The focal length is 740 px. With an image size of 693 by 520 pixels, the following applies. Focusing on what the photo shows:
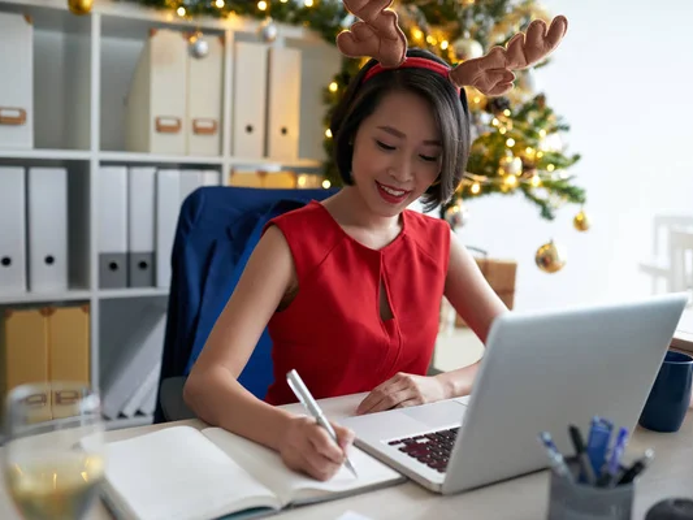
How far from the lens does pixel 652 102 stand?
4.01 meters

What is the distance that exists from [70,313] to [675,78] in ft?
11.1

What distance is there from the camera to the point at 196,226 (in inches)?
59.8

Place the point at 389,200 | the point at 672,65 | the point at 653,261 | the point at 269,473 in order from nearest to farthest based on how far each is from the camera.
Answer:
the point at 269,473 → the point at 389,200 → the point at 653,261 → the point at 672,65

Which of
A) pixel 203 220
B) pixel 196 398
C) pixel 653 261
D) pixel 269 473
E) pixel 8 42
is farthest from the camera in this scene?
pixel 653 261

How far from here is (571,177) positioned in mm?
2568

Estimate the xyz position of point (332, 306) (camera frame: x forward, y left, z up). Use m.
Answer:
(1.27, 0.02, -0.08)

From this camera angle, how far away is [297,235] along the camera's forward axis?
127 cm

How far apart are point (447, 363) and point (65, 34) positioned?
1675 mm

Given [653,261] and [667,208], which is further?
[667,208]

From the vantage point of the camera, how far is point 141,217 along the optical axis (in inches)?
93.3

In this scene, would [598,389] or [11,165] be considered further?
[11,165]

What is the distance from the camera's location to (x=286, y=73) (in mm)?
2530

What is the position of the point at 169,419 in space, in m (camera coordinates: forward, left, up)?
(1.24, 0.30, -0.27)

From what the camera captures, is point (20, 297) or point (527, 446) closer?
point (527, 446)

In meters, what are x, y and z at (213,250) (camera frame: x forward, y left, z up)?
(1.53, 0.28, 0.02)

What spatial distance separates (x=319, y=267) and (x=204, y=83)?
1.34 meters

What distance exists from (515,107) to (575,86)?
4.52 feet

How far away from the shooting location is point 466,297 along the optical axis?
1.43 m

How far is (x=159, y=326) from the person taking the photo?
245 centimetres

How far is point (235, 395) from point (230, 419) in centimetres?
4

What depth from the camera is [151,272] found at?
8.00ft

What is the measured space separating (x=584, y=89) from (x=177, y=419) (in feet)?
10.5
